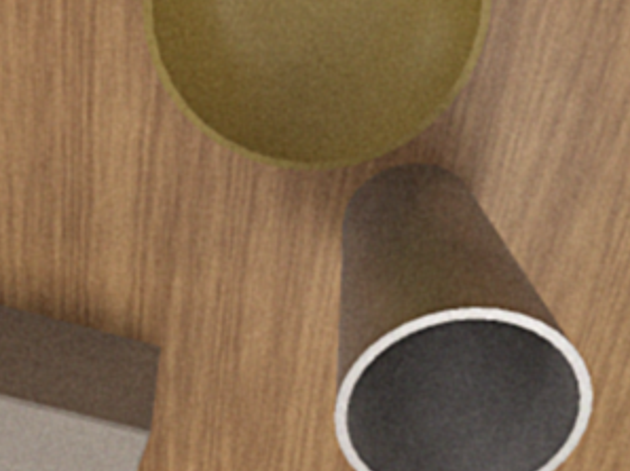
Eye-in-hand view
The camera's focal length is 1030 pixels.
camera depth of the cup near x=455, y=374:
36.0 cm
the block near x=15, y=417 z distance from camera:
36.4 cm
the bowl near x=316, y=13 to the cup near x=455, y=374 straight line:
13.2 cm
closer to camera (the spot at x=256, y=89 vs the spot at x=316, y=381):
the spot at x=256, y=89
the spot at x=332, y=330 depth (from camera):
42.0 cm
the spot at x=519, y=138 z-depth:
38.2 cm
